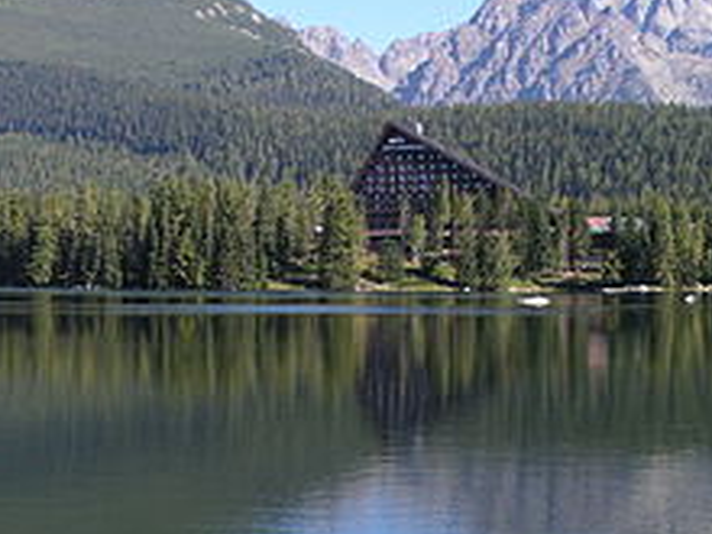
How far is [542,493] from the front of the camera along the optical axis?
104 feet

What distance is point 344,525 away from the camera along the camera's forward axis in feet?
90.8

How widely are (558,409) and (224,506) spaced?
1887 centimetres

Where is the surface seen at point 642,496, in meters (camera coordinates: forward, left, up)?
(31.32, -3.96, -3.17)

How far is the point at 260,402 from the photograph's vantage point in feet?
156

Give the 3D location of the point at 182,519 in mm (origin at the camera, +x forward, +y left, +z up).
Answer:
(28003, 2123, -3104)

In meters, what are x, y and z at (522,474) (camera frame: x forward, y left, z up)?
(34.25, -2.52, -3.12)

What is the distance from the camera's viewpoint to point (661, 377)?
58567mm

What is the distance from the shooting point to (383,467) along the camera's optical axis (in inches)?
1360

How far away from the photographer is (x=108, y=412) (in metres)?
44.1

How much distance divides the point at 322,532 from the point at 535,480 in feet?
22.8

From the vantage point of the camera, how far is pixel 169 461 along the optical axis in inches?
1377

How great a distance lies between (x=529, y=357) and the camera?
69100 millimetres

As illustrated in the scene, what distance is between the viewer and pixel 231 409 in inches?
1796
